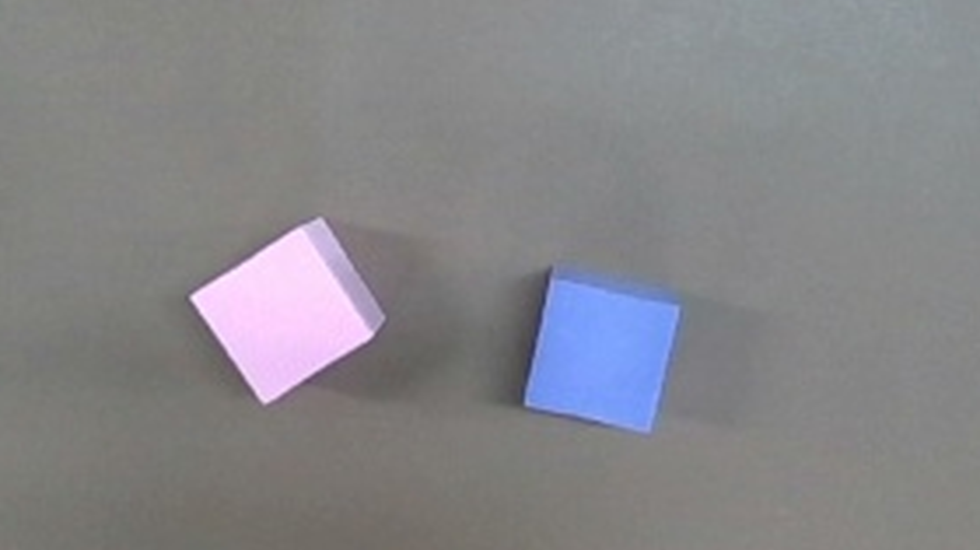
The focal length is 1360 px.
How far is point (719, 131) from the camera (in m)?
0.65
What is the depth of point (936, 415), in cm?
67.1
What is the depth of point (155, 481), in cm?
69.0
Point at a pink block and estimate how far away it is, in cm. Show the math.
Position in the image: (292, 313)
Opposite edges: (227, 350), (354, 269)
Apparent span = sqrt((354 - 227)**2 + (350 - 269)**2) = 151 px
Real span ~ 6.8 cm
Distance from the camera = focal length * real span / apparent span = 1360 * 6.8 / 151 = 61.2 cm
